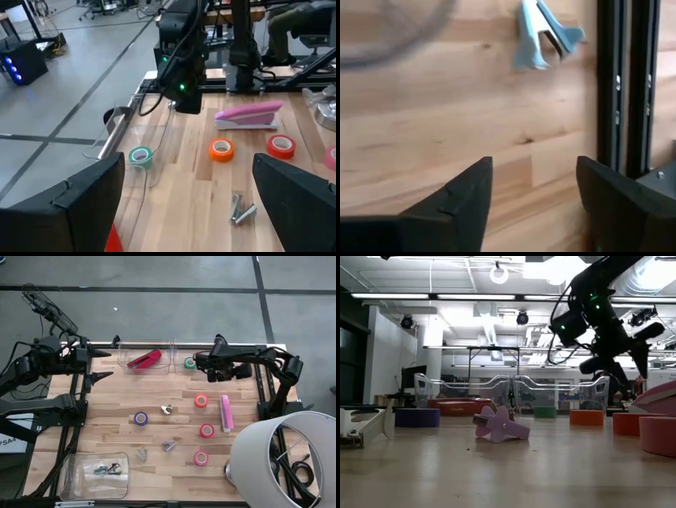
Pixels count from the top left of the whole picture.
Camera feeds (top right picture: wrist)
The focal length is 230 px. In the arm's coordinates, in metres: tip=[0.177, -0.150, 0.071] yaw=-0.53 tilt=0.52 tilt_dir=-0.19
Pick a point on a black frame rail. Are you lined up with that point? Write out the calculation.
Black frame rail: pixel (610, 84)
Where the gripper would land: (477, 129)
Offset right in the picture ≈ 0.141 m
Offset up in the picture ≈ 0.038 m
Picture right, in the arm's axes = (cos(yaw), sin(yaw)) = (cos(-0.53), sin(-0.53)) = (0.863, -0.506)
Picture up, in the arm's axes = (-sin(yaw), cos(yaw)) = (0.506, 0.863)
Move = offset right * picture right + offset up * picture up = 0.141 * (0.863, -0.506) + 0.038 * (0.506, 0.863) = (0.141, -0.039) m
Target = tip + move = (0.177, -0.150) + (0.141, -0.039) = (0.318, -0.189) m
Distance to move = sqrt(0.141^2 + (-0.039)^2) = 0.146 m
Lined up (within 0.02 m)? 0.146 >= 0.02, so no
